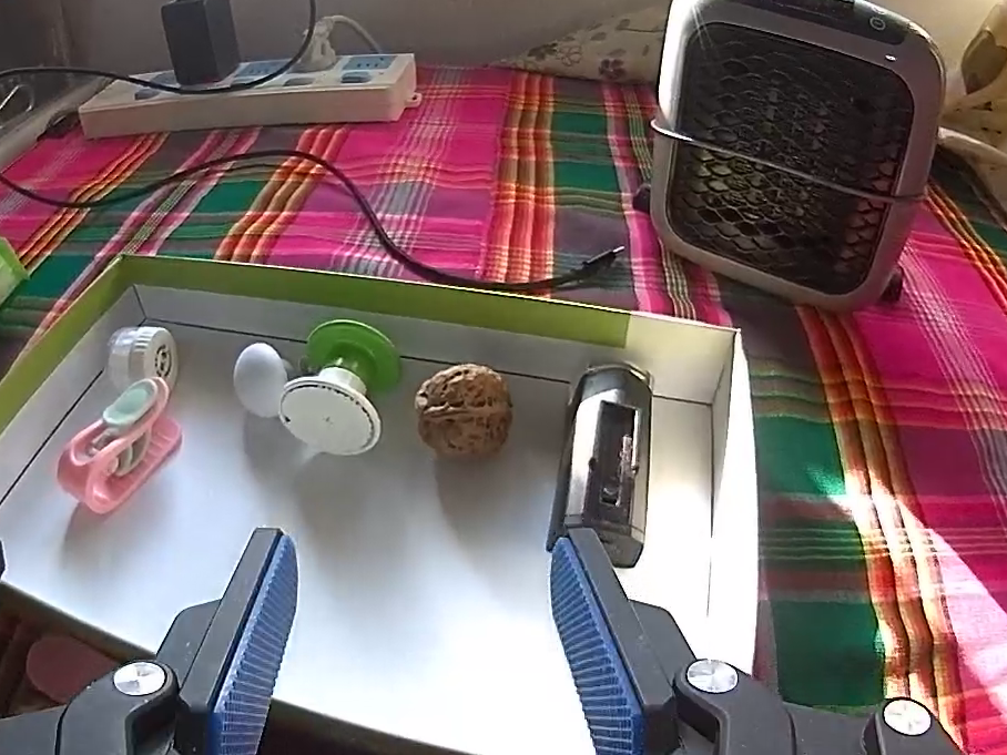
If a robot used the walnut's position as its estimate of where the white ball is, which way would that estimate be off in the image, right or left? right
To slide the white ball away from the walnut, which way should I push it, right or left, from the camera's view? left
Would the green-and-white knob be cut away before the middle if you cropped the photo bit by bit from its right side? no
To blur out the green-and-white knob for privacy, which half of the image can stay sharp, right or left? right
